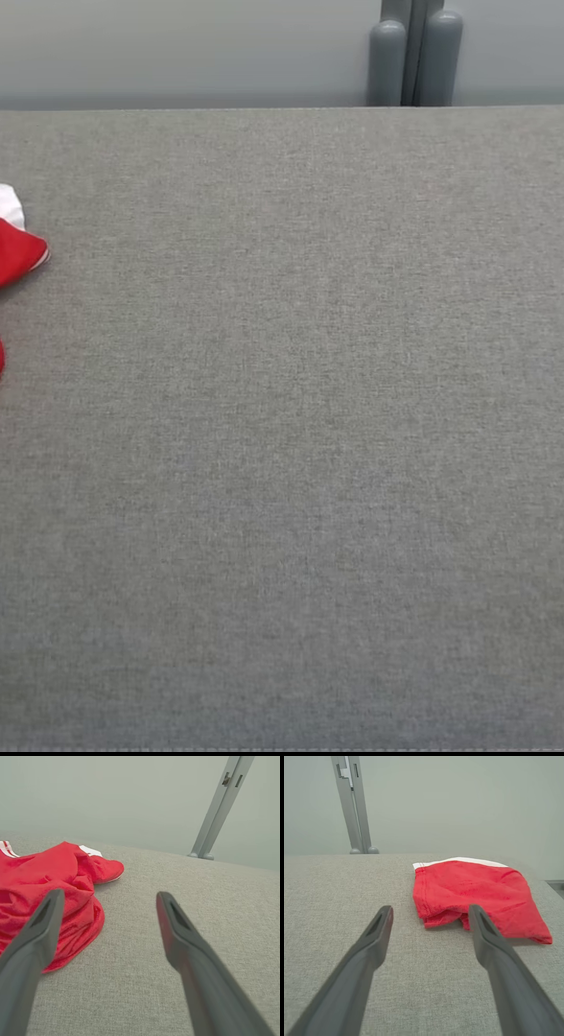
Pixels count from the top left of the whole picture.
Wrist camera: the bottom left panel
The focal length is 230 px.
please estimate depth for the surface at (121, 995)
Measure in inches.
Its depth is about 7.9 inches.
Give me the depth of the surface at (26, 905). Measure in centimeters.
I'd say 16.9 centimeters.
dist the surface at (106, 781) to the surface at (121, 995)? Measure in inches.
The distance is about 20.8 inches.
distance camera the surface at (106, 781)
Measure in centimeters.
Maybe 56.5 centimeters.
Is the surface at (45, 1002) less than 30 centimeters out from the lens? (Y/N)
Y
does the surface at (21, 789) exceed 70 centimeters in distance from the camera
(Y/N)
N
